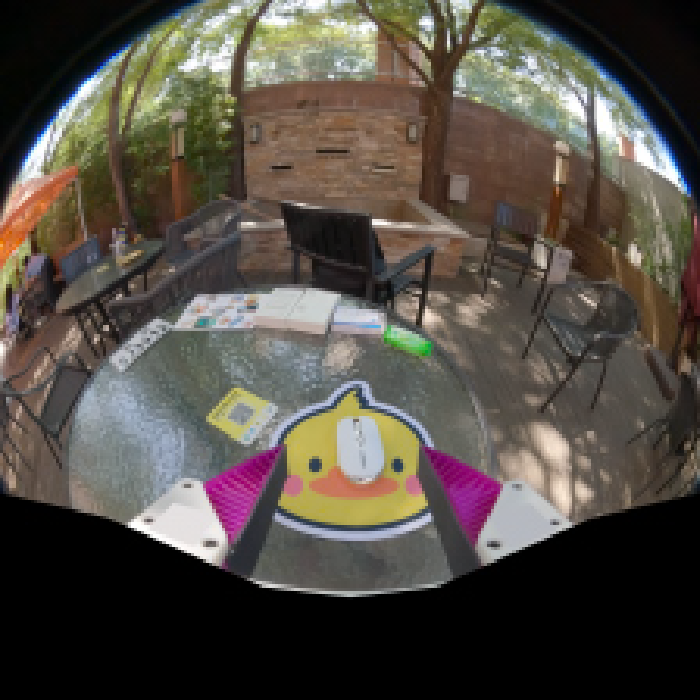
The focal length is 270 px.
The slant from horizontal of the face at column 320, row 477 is 0 deg.
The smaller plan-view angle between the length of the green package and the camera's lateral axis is 24 deg.
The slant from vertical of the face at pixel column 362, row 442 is 80 deg.
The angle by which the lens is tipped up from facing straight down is 49 deg.
